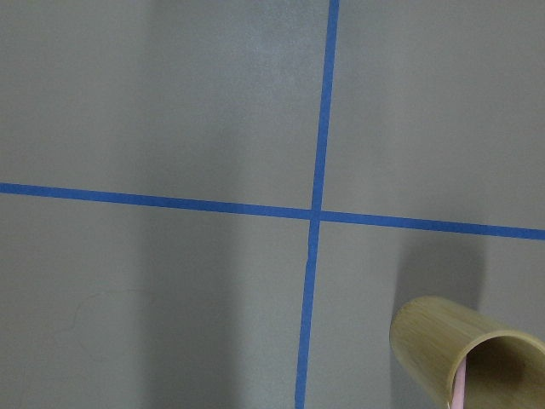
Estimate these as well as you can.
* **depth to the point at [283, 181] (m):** 0.39
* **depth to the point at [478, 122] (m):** 0.39
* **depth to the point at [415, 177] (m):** 0.39
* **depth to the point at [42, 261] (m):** 0.39
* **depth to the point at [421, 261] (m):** 0.39
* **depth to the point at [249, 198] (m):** 0.39
